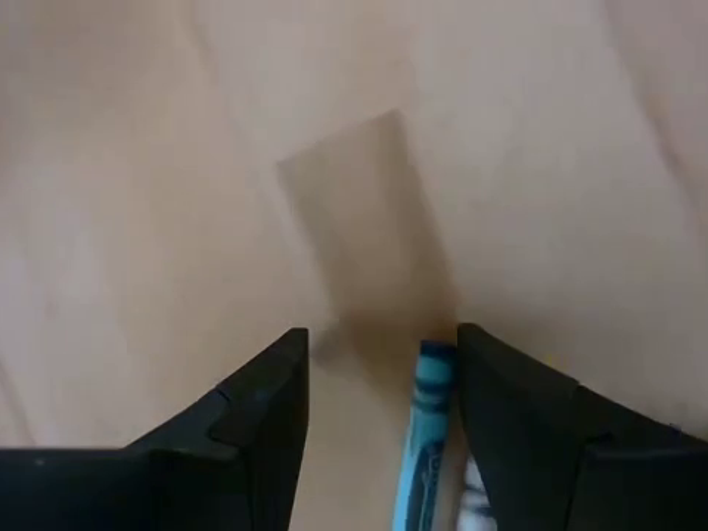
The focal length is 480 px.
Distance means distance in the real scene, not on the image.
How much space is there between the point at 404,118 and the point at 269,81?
0.105 ft

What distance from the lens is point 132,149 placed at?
110 mm

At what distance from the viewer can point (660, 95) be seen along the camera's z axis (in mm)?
103

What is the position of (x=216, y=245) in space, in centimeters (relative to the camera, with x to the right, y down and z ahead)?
(-3.2, -0.5, 11.0)

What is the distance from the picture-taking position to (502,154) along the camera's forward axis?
4.15 inches

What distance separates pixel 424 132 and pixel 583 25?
4.1cm

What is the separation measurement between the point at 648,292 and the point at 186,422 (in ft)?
0.316

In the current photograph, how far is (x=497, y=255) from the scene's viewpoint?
0.106 meters

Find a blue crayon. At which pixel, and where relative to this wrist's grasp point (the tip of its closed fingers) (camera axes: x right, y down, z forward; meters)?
(425, 428), offset (0.008, 0.016, -0.005)

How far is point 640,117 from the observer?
104 mm

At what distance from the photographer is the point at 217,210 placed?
10.9 cm

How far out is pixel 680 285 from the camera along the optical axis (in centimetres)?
10.4

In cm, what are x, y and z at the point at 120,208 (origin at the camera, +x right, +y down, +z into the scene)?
(-5.5, -1.3, 11.1)

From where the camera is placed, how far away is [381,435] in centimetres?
10.8

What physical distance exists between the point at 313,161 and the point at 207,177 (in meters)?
0.025
